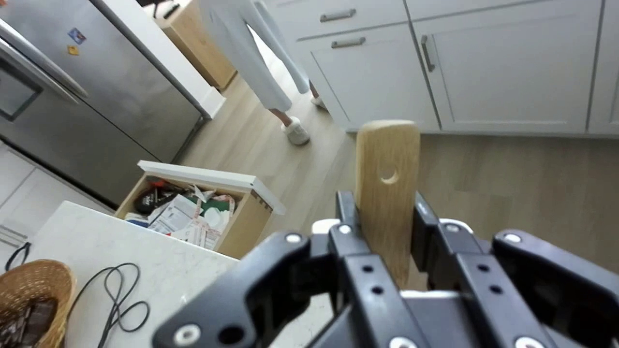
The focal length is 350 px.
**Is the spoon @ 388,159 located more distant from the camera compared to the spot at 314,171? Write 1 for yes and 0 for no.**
0

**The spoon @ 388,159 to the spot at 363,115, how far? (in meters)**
approx. 1.650 meters

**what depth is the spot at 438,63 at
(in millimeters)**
approx. 1310 millimeters

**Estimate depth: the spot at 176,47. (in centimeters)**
approx. 263.6 centimeters

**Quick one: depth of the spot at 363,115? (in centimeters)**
approx. 175.0 centimeters

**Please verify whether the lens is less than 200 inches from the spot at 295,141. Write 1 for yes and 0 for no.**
1

